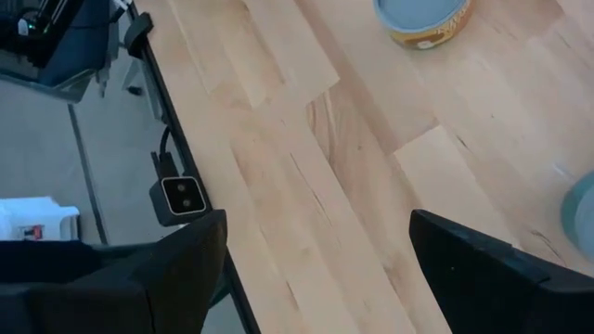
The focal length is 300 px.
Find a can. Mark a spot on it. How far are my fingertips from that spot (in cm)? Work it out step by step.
Where the fingertips would meet: at (323, 220), depth ≈ 10.9 cm
Can: at (423, 22), depth ≈ 20.3 cm
Forward = object depth − fingertip depth = 20.3 − 10.9 = 9.4 cm
Right of the fingertips ≈ 7.7 cm
Down from the fingertips ≈ -11.8 cm
Total distance = √(forward² + right² + down²) = √(9.4² + 7.7² + (-11.8)²) = 16.9 cm
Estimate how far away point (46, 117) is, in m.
2.525
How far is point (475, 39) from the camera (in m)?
0.210
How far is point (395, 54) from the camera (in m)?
0.238
